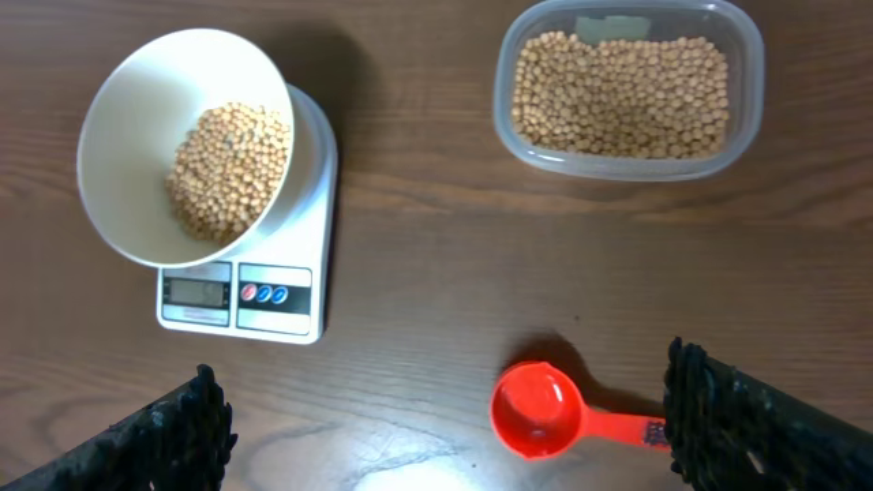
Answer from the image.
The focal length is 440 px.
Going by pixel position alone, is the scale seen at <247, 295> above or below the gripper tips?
Above
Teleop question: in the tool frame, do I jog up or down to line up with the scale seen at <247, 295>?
Down
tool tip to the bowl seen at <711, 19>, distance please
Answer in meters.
0.314 meters
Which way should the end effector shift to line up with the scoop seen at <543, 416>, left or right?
Right
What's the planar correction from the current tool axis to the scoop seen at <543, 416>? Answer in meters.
Right 0.081 meters, down 0.180 meters
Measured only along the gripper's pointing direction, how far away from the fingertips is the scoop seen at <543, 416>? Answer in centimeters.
17.1 centimeters
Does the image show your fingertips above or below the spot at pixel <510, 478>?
Above
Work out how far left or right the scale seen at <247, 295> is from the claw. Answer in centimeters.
Left 15.6 centimeters
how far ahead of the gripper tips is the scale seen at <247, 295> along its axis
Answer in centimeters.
24.4 centimeters
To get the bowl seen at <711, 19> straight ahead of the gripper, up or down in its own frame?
Up
